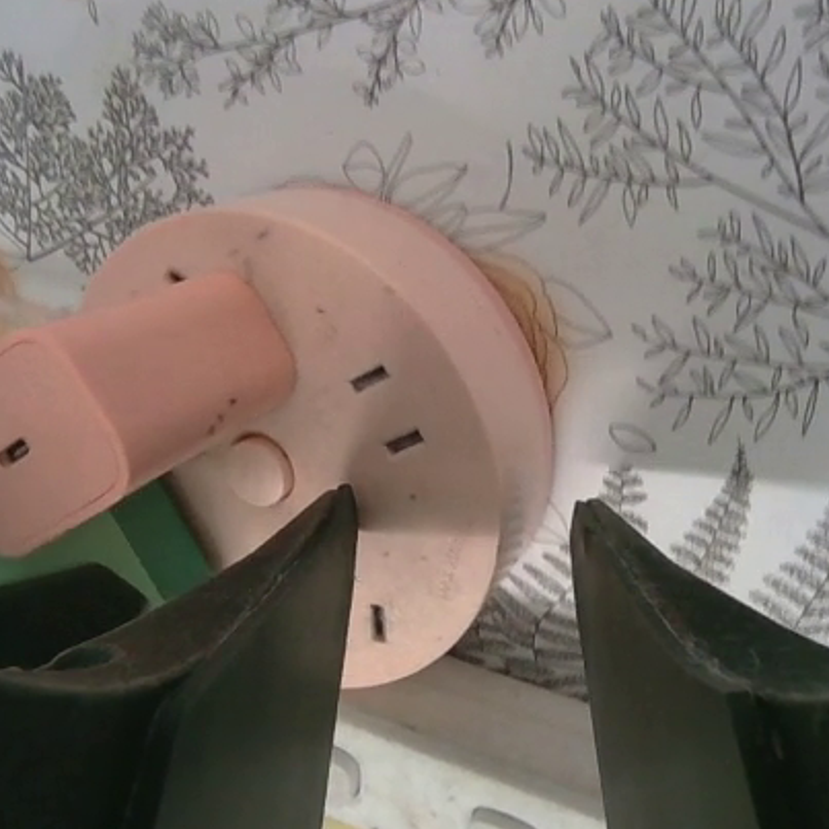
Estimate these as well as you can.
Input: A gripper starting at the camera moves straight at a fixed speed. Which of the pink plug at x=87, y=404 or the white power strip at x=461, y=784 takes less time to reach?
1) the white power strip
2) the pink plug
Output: 2
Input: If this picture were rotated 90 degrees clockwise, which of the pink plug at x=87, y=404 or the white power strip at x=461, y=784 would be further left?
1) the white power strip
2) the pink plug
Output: 1
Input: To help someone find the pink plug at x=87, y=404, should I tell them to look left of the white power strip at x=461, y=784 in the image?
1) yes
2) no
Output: 1
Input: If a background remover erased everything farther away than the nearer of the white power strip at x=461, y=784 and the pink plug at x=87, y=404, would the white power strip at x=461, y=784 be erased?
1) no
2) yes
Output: 2
